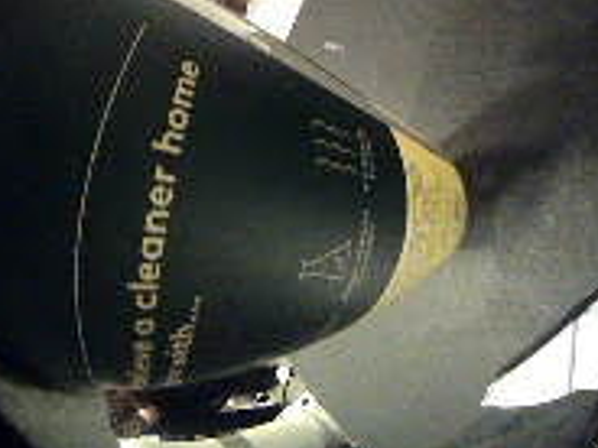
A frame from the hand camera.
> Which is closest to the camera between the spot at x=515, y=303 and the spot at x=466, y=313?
The spot at x=515, y=303
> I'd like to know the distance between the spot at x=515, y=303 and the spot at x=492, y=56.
17.9 cm
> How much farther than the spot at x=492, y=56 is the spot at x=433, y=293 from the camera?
6.8 cm
